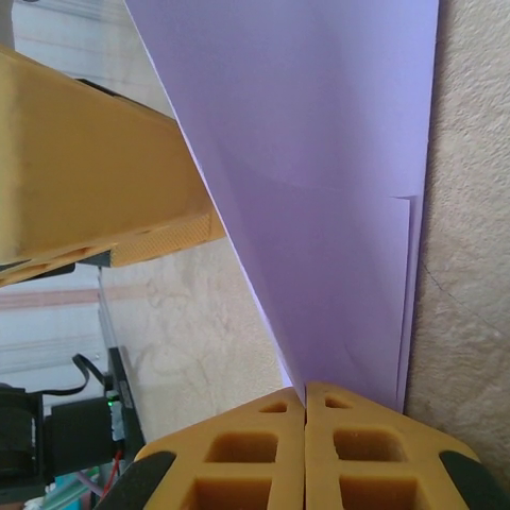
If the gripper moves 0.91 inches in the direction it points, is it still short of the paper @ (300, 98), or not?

yes

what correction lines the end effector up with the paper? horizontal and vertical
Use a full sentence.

The gripper is lined up with the paper once it moves 0.1 inches left and 2.4 inches up.

